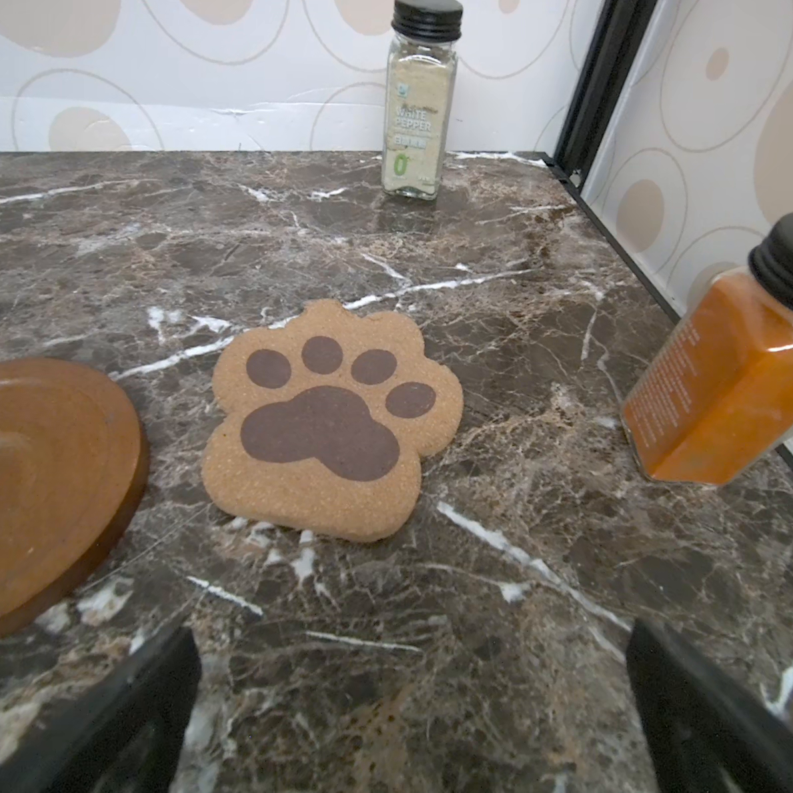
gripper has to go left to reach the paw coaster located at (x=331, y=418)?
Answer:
Yes
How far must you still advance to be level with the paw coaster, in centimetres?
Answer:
11.3
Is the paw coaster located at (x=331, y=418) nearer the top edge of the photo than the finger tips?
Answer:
Yes
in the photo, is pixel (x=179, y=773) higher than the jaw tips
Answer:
No
